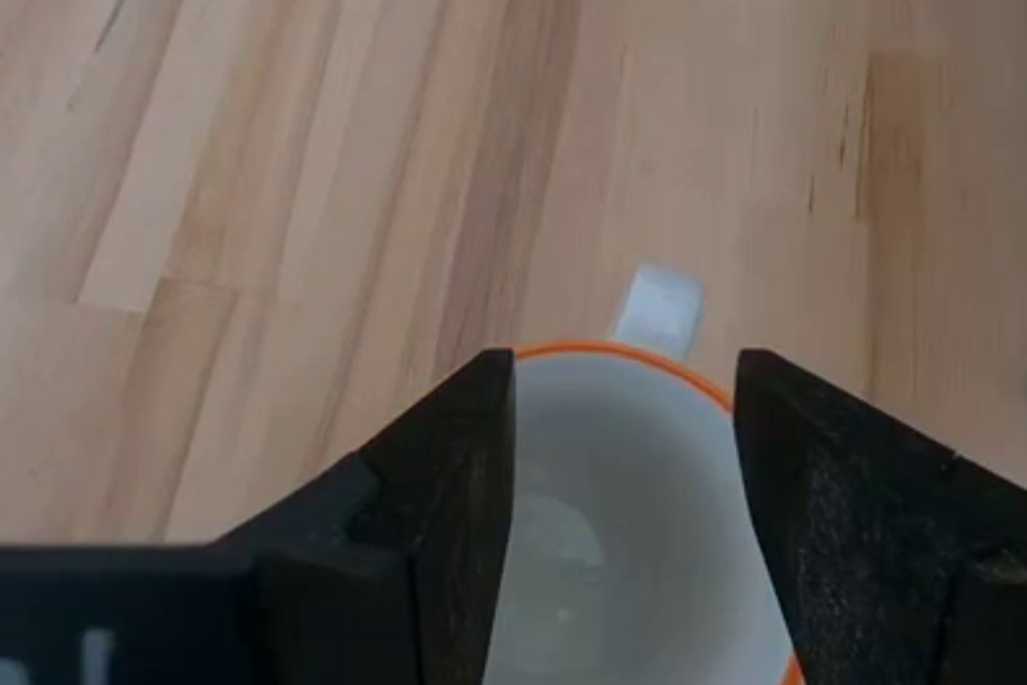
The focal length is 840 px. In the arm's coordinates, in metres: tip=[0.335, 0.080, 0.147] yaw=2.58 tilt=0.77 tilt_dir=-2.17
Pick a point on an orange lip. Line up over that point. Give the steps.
Orange lip: pixel (605, 348)
Going straight down, the gripper lands at: (578, 529)
Error right in the image ≈ 0.000 m
Error up in the image ≈ 0.023 m
Image right, in the arm's axes = (cos(yaw), sin(yaw)) = (cos(2.58), sin(2.58)) = (-0.846, 0.533)
Image up, in the arm's axes = (-sin(yaw), cos(yaw)) = (-0.533, -0.846)
Move = error right × image right + error up × image up = 0.000 × (-0.846, 0.533) + 0.023 × (-0.533, -0.846) = (-0.012, -0.019) m
Goal = tip + move = (0.335, 0.080) + (-0.012, -0.019) = (0.323, 0.061) m
Length of the move = √((-0.012)² + (-0.019)²) = 0.022 m
Lined up already (within 0.02 m)? 0.022 ≥ 0.02, so no
